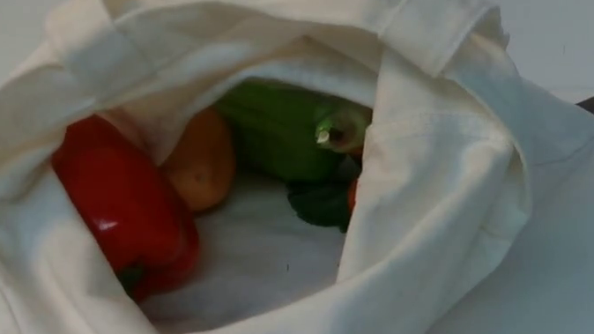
Depth check: is the surface at <554, 266> in front of the surface at <391, 31> from the camera's point of view?
a. Yes
b. No
b
Depth check: is the surface at <277, 208> in front of the surface at <408, 107> from the camera's point of view?
a. Yes
b. No
b
Depth check: is the surface at <407, 295> in front of the surface at <535, 325> from the camera's point of view?
a. No
b. Yes
b
